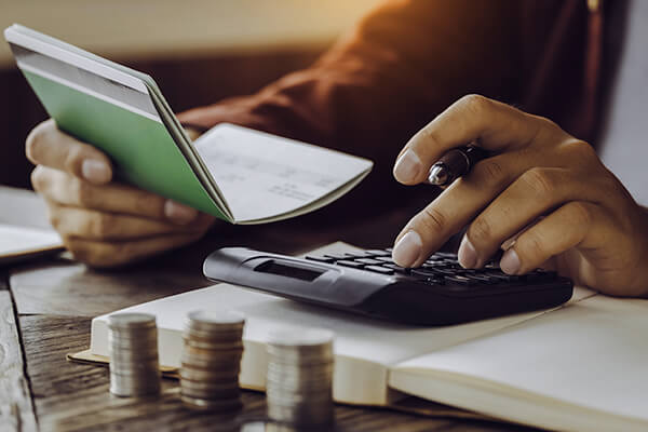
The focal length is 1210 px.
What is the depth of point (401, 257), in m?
0.497
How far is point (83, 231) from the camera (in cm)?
68.9
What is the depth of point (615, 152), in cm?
81.1
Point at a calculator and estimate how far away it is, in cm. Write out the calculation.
Position in the image: (391, 283)
Opposite edges: (203, 270), (566, 299)
Size in pixels = √((566 − 203)² + (299 − 270)²) = 364 px
Real size ≈ 14.1 cm
Depth = focal length × real size / size in pixels = 1210 × 14.1 / 364 = 46.9 cm
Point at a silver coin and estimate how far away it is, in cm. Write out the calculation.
Position in the image: (300, 338)
Opposite edges: (268, 339), (334, 336)
Size in pixels = √((334 − 268)² + (339 − 336)²) = 66 px
Real size ≈ 2.1 cm
Depth = focal length × real size / size in pixels = 1210 × 2.1 / 66 = 38.5 cm
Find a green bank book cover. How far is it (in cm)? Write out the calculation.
Position in the image: (110, 116)
Opposite edges: (9, 27), (229, 219)
Size in pixels = √((229 − 9)² + (219 − 27)²) = 292 px
Real size ≈ 14.3 cm
Depth = focal length × real size / size in pixels = 1210 × 14.3 / 292 = 59.3 cm
